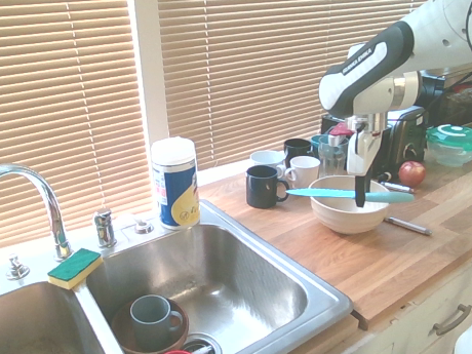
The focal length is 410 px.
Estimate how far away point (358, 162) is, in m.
0.81
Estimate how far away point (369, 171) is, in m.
0.93
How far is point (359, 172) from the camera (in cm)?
81.5
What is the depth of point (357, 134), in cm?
80.5
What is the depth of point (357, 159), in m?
0.81
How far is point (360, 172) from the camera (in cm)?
81.4
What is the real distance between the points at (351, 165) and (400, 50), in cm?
30.1
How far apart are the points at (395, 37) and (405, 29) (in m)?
0.02
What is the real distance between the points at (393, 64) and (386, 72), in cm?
2.4
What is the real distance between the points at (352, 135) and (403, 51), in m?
0.28
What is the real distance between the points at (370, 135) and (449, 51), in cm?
32.5
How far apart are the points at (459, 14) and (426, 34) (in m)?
0.06
